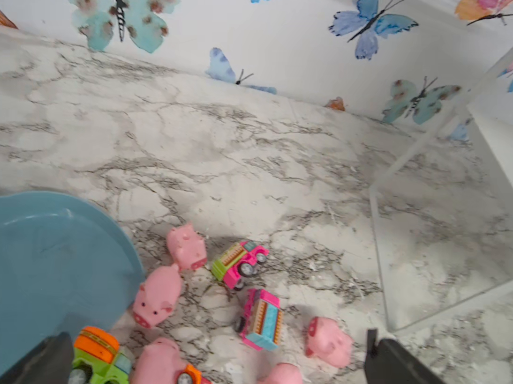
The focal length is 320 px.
Determine whether the marble is down or up from the blue dish at pixel column 15, row 275 in the image.
(A) down
(B) up

(B) up

Suppose the fingers open to 48 mm. Is the pigs narrow enough to slip between them?
(A) Yes
(B) No

(A) Yes

Assuming the pigs stays put, should the marble be carried down or up in the picture to reach it?
(A) down
(B) up

(A) down

Left or right: which way does the marble travel to reach the blue dish at pixel column 15, row 275 in this shot?
(A) right
(B) left

(B) left

In the wrist camera image, does the pigs need to be moved right or left to be at the blue dish at pixel column 15, row 275?
(A) right
(B) left

(B) left

